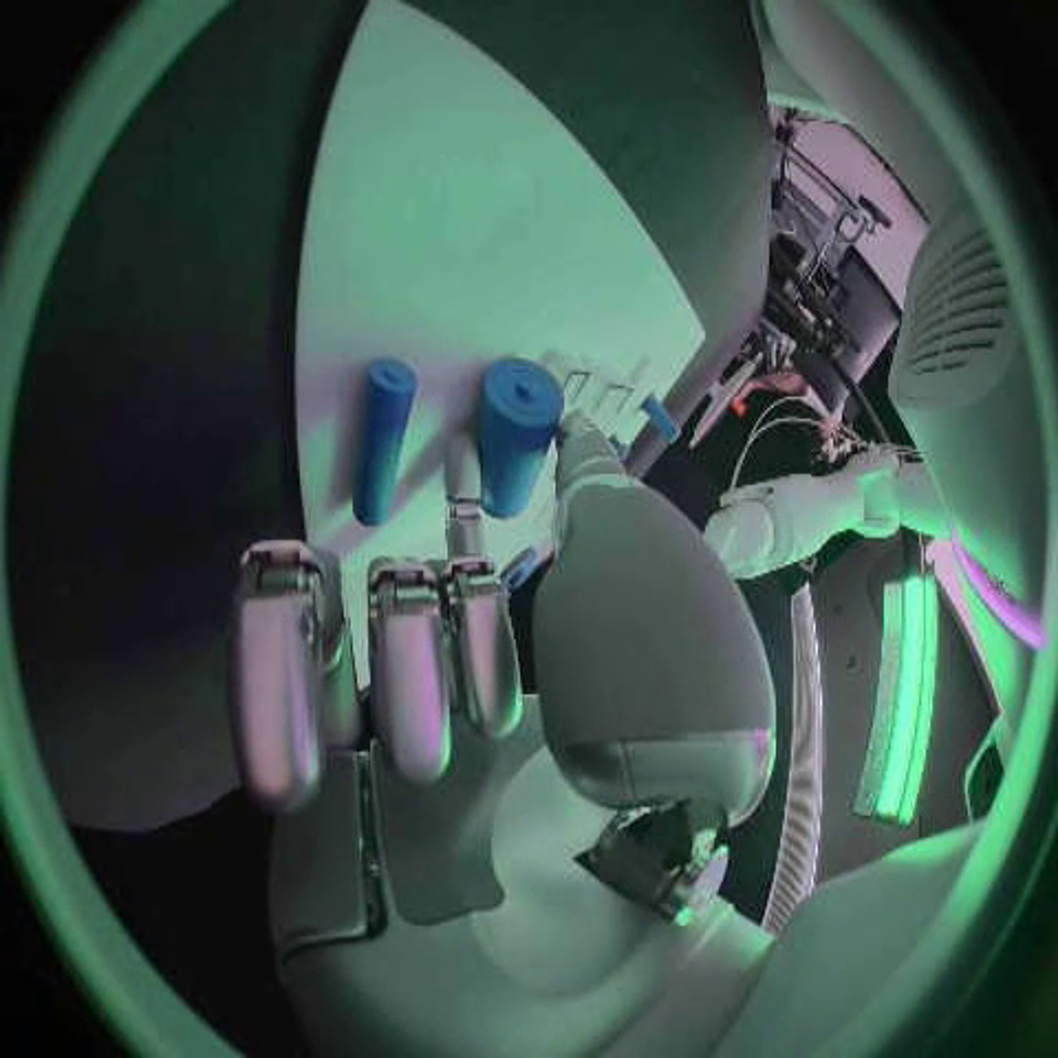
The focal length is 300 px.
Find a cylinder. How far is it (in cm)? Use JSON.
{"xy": [391, 386], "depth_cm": 7.4}
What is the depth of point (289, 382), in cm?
6.4
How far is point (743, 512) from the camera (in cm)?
35.9
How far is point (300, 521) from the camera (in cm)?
9.7
